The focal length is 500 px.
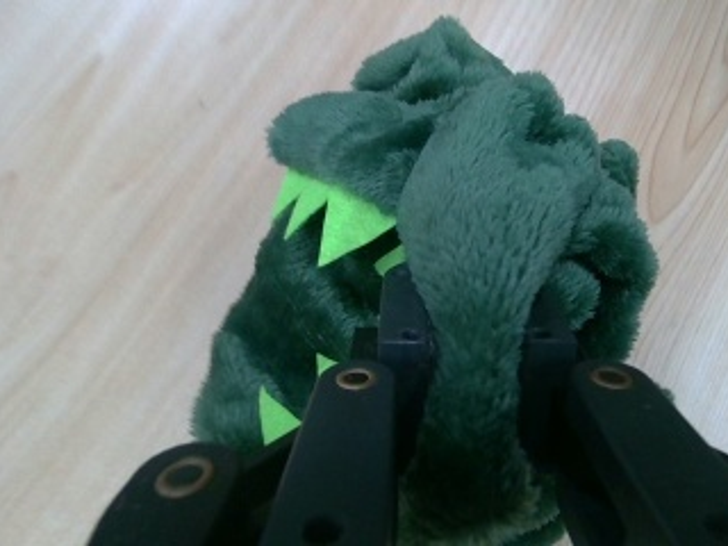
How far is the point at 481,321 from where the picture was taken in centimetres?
7.4

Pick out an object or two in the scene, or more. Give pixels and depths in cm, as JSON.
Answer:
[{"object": "green plush toy", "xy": [458, 262], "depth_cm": 7.6}]

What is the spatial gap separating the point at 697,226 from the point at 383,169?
17.8cm

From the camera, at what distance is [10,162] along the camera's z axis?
9.89 inches

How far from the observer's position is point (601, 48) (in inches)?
8.82

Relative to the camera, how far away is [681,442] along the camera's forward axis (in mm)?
55

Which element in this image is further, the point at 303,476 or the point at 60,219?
the point at 60,219

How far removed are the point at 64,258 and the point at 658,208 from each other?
268mm

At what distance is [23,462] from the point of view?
21.9 centimetres

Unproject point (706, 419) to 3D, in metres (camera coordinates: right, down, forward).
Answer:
(0.137, 0.059, 0.185)

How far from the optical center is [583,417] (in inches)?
2.54

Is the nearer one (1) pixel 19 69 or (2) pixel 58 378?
(2) pixel 58 378

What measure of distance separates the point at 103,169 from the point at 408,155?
0.660ft

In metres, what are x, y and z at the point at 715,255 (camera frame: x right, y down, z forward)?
(0.150, -0.007, 0.198)

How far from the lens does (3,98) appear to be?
10.21 inches

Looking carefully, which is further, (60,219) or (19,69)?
(19,69)

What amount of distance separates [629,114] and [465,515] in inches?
8.12

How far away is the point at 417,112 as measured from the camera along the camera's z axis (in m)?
0.10
